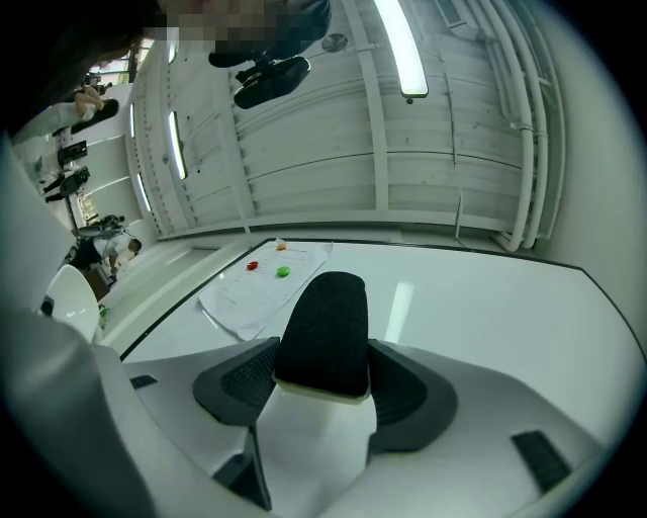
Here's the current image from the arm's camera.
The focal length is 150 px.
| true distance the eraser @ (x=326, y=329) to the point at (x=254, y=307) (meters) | 0.182 |
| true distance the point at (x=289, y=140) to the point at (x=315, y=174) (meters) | 0.488 |
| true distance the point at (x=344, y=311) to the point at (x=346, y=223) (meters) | 1.540 |
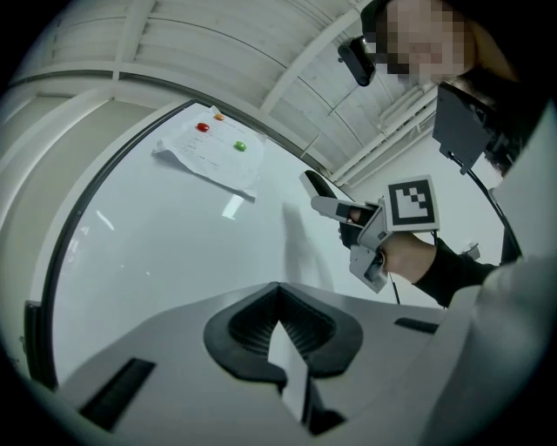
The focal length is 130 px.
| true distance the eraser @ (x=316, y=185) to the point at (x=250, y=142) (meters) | 0.239 |
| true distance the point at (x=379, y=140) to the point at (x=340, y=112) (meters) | 0.571 |
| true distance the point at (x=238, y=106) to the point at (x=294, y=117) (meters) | 0.660 |
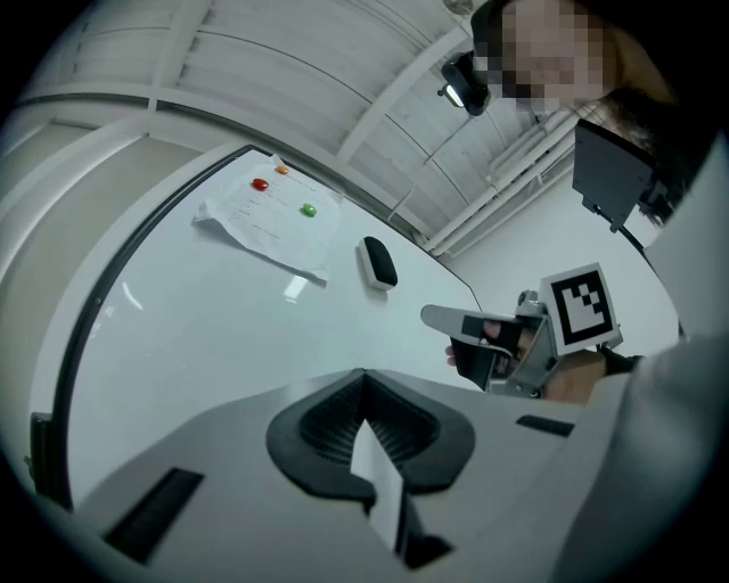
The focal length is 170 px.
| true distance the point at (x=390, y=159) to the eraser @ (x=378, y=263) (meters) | 1.537 |
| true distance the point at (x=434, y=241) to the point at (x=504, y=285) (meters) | 0.831 |
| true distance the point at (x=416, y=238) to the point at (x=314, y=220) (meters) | 1.780 |
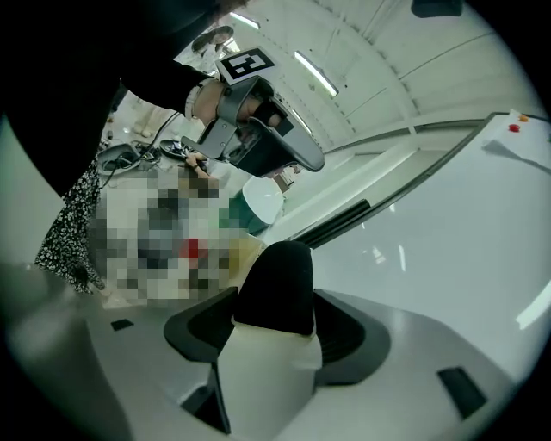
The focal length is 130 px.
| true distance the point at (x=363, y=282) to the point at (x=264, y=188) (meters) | 1.703 |
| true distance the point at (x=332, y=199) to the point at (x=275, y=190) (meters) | 0.984 |
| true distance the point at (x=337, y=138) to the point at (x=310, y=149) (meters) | 4.784 |
